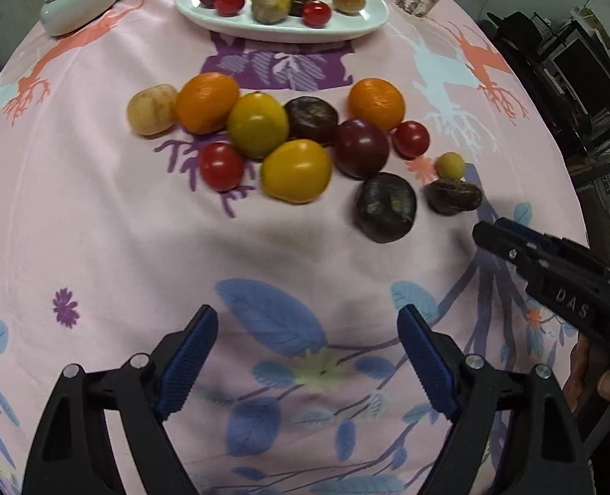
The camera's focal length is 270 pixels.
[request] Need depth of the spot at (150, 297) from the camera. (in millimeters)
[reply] 139 millimeters from the camera.
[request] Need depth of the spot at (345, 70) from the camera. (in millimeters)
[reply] 209 millimeters from the camera.
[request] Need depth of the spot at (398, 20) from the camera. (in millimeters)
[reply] 258 millimeters from the camera.
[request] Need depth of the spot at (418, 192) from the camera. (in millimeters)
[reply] 192 millimeters from the camera.
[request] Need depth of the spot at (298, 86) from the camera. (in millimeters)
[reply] 195 millimeters from the camera.
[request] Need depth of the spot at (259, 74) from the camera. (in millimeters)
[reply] 189 millimeters from the camera.
